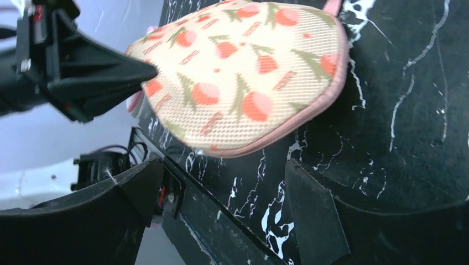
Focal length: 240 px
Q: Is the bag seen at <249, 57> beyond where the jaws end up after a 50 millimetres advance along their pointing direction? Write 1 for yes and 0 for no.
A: 1
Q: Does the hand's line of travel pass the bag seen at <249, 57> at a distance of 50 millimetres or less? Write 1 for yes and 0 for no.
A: 1
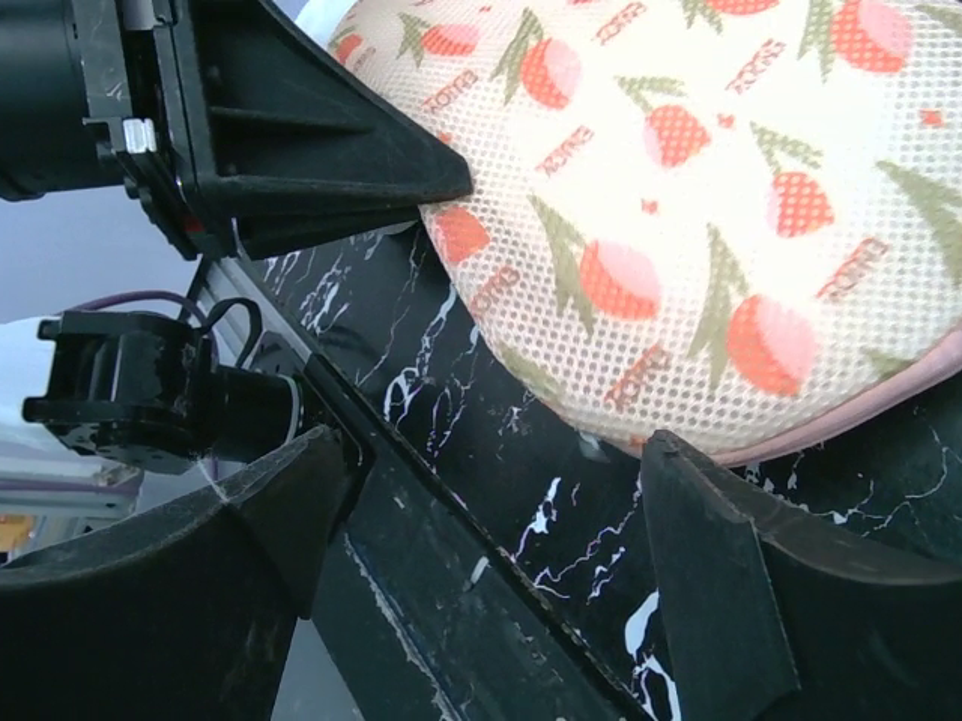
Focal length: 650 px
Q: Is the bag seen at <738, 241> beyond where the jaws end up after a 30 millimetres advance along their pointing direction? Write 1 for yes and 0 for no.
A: 1
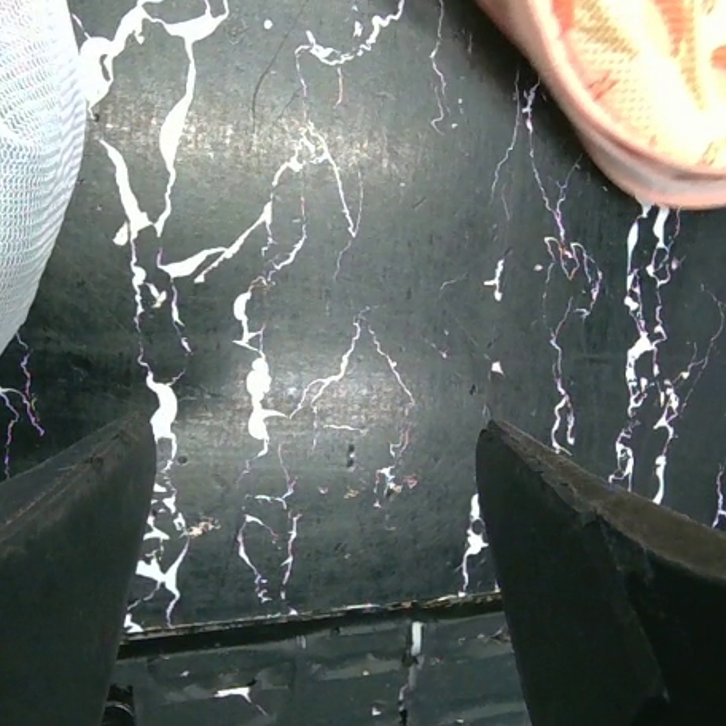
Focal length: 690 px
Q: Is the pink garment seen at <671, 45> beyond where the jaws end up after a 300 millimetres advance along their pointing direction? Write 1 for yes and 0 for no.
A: 0
